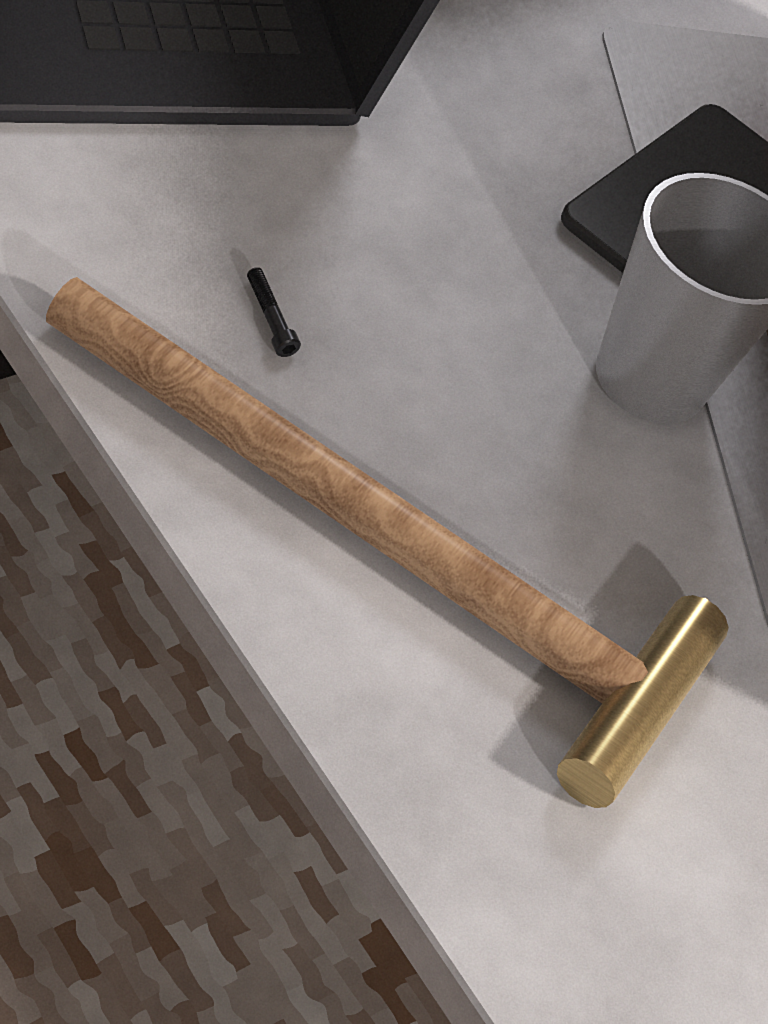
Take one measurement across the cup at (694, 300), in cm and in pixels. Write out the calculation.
Actual span ≈ 12.0 cm
Opposite edges: (657, 422), (733, 179)
Apparent span = √((733 - 657)² + (422 - 179)²) = 255 px
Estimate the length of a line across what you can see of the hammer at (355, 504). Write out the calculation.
Actual span ≈ 32.6 cm
Opposite edges: (54, 298), (669, 718)
Apparent span = √((669 - 54)² + (718 - 298)²) = 745 px
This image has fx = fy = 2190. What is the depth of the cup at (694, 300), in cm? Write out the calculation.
Depth = focal length × actual span / apparent span = 2190 × 12.0 / 255 = 103.1 cm
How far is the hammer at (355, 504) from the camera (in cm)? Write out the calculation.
Depth = focal length × actual span / apparent span = 2190 × 32.6 / 745 = 95.8 cm
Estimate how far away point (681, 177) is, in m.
1.007
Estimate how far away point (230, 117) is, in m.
1.093
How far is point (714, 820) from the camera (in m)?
0.921
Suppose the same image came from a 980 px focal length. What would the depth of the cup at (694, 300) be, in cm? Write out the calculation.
Depth = focal length × actual span / apparent span = 980 × 12.0 / 255 = 46.1 cm
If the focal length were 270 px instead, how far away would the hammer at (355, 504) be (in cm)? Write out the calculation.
Depth = focal length × actual span / apparent span = 270 × 32.6 / 745 = 11.8 cm
